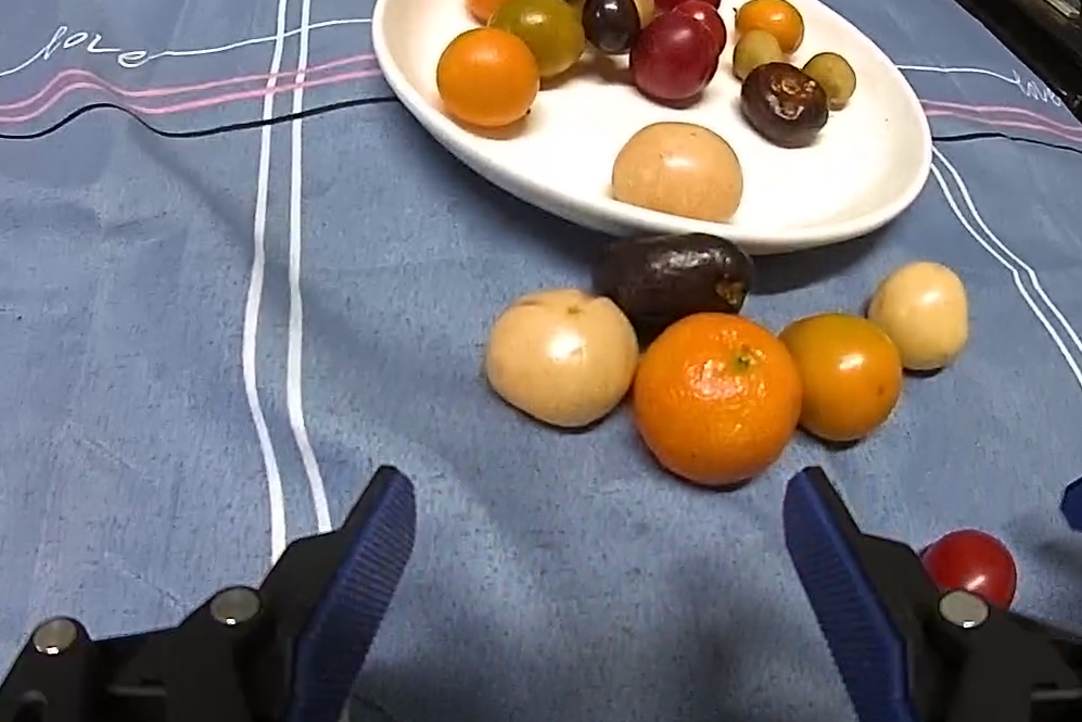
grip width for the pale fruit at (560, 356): 0.040 m
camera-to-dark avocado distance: 0.184 m
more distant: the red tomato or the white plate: the white plate
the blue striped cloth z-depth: 0.165 m
